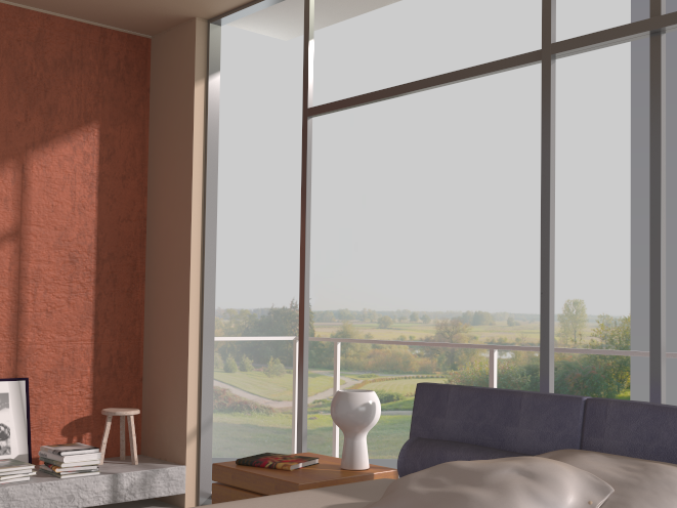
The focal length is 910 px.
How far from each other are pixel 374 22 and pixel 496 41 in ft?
10.4

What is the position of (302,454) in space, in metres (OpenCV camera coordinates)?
(-0.17, 0.97, 4.37)

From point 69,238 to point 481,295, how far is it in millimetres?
17802

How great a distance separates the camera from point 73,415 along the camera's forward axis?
5894 mm

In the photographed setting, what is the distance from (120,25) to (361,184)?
55.6ft

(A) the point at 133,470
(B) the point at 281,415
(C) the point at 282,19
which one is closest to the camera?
(A) the point at 133,470

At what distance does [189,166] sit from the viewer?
591 cm

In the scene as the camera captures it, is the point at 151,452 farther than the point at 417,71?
No

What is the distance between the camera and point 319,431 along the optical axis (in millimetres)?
22534

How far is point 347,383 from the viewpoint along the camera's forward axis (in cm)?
2264

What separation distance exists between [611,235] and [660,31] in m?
20.3

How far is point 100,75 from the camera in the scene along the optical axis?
613 centimetres

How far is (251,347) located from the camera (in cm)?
2264

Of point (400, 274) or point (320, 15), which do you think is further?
point (400, 274)

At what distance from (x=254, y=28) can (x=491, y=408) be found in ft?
11.8

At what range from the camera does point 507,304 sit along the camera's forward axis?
75.0ft

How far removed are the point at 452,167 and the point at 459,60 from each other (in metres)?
2.75

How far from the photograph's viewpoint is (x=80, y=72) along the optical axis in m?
6.03

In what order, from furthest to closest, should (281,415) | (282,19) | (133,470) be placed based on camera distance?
(281,415)
(282,19)
(133,470)

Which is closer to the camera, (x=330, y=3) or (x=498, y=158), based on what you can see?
(x=330, y=3)

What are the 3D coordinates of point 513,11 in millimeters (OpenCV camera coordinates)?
(4503, -6218, 23381)

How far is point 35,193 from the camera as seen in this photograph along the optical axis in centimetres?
580

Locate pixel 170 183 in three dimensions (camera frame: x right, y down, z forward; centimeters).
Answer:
(-112, -47, 609)
